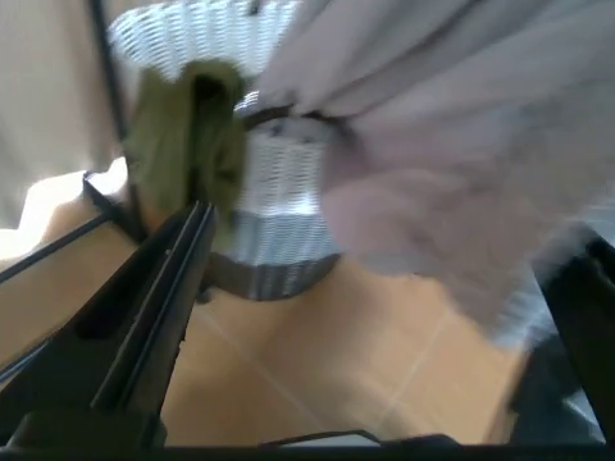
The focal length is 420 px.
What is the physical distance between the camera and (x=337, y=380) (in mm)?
832

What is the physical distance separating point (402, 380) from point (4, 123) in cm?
87.6

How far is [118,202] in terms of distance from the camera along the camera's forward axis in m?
0.953

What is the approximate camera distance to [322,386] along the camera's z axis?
0.818 metres

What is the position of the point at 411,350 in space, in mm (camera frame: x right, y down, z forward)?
(228, 261, 908)

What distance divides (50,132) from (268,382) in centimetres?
62.4

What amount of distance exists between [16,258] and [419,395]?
0.844m

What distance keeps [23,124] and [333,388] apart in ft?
2.438

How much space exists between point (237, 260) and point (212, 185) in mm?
242

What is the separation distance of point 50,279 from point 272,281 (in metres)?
0.428

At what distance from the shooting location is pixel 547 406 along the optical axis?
36.5 cm

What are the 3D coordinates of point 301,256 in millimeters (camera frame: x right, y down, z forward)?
(-10, 47, 776)

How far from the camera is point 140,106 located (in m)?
0.576

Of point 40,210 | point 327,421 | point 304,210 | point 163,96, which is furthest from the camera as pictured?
point 40,210

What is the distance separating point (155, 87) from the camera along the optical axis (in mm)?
554

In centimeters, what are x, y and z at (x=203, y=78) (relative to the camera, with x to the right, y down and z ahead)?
(-12.0, -17.6, 49.4)

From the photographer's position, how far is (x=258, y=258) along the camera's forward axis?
0.760m

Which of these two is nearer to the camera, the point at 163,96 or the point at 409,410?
the point at 163,96

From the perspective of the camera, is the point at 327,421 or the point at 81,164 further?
the point at 81,164

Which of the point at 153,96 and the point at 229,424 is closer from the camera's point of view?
the point at 153,96

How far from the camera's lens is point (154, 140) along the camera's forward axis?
1.819 ft

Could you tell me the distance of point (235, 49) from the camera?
76.0 centimetres

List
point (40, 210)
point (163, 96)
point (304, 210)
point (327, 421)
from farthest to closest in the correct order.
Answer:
1. point (40, 210)
2. point (327, 421)
3. point (304, 210)
4. point (163, 96)
